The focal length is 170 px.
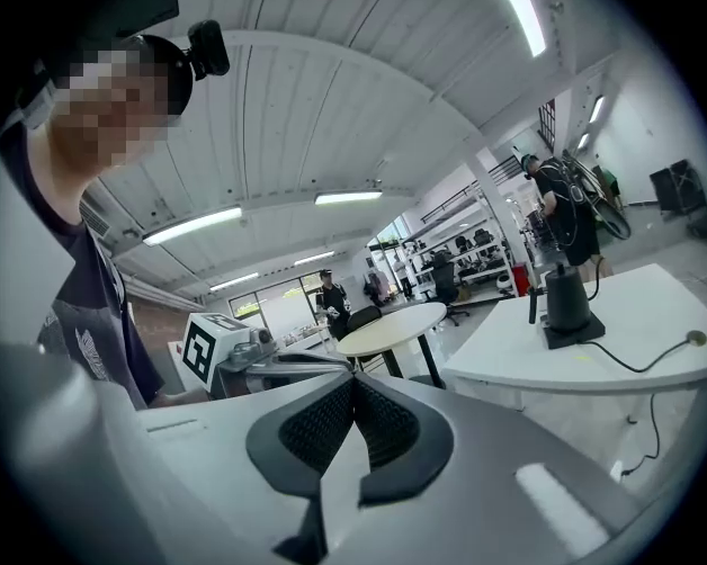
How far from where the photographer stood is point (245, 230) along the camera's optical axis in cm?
260.8

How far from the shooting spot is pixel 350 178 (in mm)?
2508

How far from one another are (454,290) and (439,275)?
41.4 cm

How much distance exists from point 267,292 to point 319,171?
390.1 cm

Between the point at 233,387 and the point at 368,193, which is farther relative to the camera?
the point at 368,193

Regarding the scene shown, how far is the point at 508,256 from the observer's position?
2356 millimetres

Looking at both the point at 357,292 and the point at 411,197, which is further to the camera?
the point at 357,292

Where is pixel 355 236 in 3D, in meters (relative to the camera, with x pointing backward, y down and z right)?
(-4.626, -1.262, 0.046)

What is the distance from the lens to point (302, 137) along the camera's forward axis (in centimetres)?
149.0

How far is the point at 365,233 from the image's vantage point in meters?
4.781

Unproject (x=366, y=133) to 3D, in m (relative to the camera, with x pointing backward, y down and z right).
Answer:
(-1.730, -1.858, 0.157)

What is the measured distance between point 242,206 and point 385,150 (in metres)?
2.167

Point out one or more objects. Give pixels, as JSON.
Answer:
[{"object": "kettle", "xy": [566, 297]}]

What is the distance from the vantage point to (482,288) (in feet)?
9.461

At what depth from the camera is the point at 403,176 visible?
9.648ft

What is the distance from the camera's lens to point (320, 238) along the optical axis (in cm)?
433.1

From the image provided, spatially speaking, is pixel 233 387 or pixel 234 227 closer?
pixel 233 387

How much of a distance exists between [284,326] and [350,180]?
429.1cm
